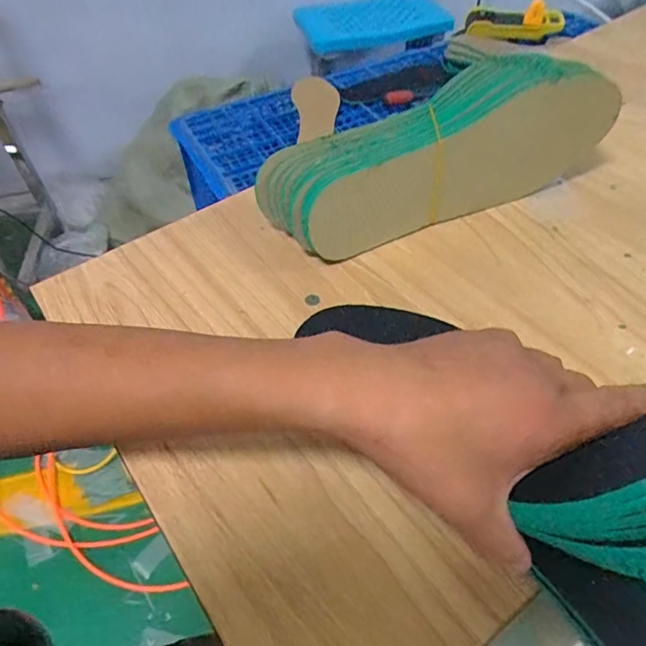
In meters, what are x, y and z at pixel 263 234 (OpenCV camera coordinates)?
(-0.050, -0.075, 0.433)

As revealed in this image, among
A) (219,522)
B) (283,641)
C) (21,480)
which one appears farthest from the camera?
(21,480)

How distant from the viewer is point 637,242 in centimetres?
39.4

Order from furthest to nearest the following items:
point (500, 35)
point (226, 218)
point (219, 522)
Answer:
point (500, 35) > point (226, 218) > point (219, 522)

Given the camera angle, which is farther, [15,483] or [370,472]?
[15,483]

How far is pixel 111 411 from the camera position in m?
0.242

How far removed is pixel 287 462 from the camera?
11.47 inches

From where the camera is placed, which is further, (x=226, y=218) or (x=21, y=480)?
(x=21, y=480)

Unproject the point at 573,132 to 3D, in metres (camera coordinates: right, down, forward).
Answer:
(0.196, -0.149, 0.399)

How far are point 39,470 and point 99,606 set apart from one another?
1.204 ft

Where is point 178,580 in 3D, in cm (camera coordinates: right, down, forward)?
(-28.6, 50.7, 100.6)

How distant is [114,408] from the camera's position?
0.240 metres

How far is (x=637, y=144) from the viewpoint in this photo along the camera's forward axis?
0.470 meters

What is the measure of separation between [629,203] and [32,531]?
4.099ft

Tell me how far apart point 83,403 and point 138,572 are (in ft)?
3.057

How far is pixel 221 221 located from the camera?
447 millimetres

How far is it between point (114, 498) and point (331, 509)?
3.326 feet

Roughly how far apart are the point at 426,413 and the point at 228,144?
3.137 feet

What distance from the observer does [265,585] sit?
25.2cm

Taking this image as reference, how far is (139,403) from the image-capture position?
23.6 centimetres

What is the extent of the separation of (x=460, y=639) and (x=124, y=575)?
3.227 ft

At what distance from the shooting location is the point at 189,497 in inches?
11.07

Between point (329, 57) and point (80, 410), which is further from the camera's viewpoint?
point (329, 57)
